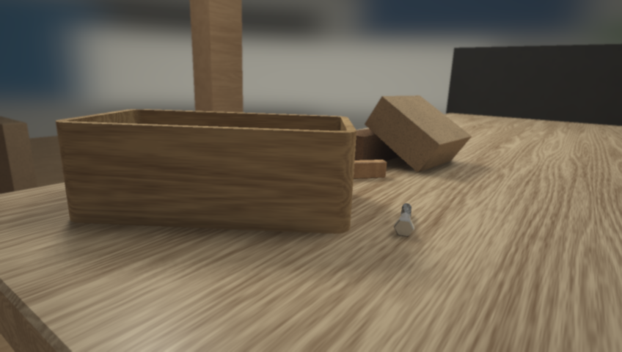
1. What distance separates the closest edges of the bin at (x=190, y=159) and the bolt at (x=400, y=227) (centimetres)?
2 centimetres
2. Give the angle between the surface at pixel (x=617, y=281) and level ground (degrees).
0 degrees
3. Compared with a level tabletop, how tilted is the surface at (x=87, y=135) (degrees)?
90 degrees
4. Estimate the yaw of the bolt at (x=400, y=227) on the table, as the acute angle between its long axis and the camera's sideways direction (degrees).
73 degrees
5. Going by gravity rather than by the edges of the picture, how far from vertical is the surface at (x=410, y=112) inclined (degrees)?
58 degrees
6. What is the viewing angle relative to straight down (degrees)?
75 degrees
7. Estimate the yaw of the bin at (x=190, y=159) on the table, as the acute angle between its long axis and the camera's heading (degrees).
89 degrees
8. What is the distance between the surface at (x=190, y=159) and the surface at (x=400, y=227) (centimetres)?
12 centimetres
